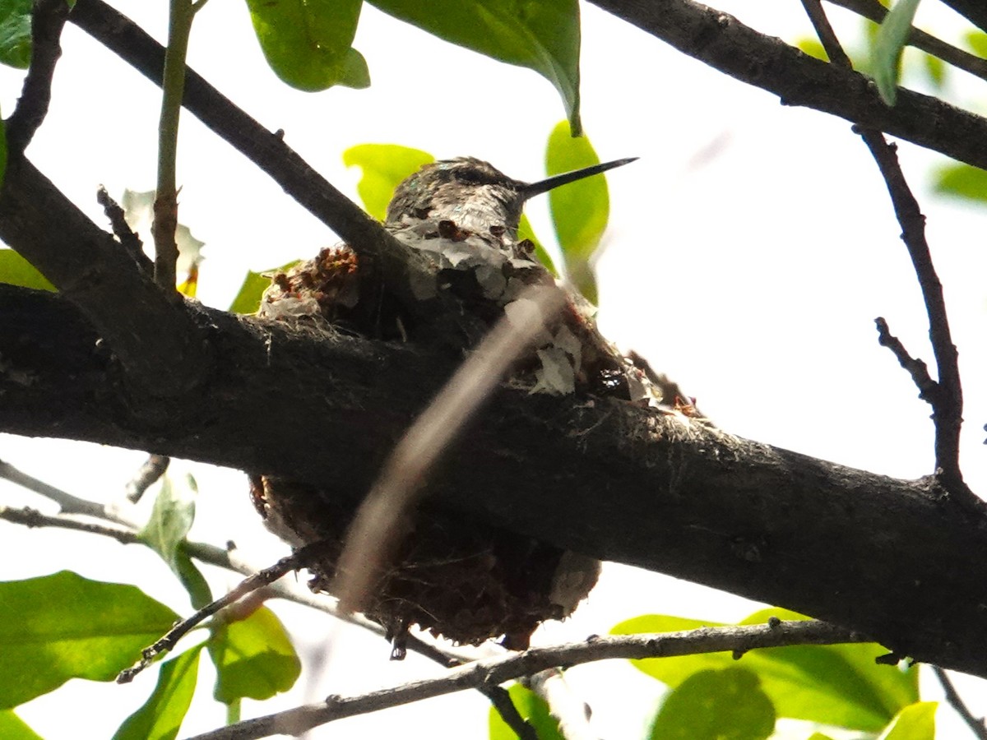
Operator: Guess how far the green leaf at (x=576, y=205) is from the lens. Give it in m.
Robot: 0.246
Operator: Guess how far the thin twig at (x=938, y=321) is from the lens. Give it in m.
Robot: 0.185
Operator: Guess how far the nest made of plant down is from the lens. Give it in m.
Robot: 0.194
Operator: Guess how far the point at (x=549, y=560) is from the lens. Give it in m.
Robot: 0.203
